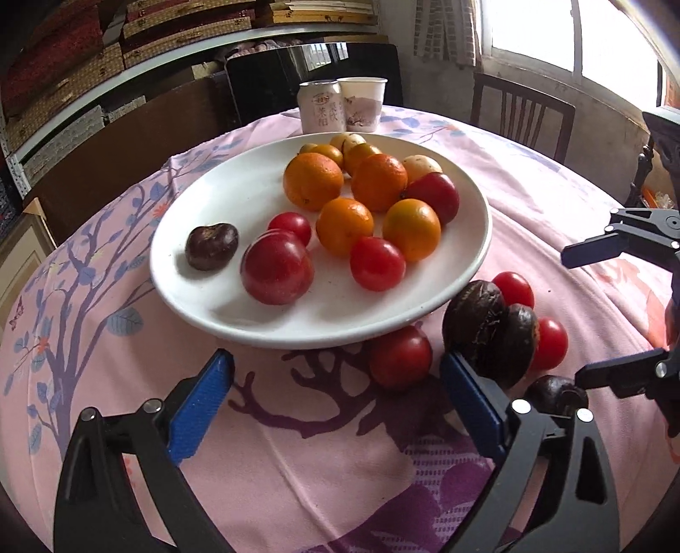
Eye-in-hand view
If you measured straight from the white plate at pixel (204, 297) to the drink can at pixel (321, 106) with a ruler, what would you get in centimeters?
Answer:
Around 28.8 centimetres.
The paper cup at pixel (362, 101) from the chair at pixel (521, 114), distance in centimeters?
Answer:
Around 66.8 centimetres.
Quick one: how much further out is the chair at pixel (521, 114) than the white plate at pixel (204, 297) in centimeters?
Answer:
Around 40.3 centimetres.
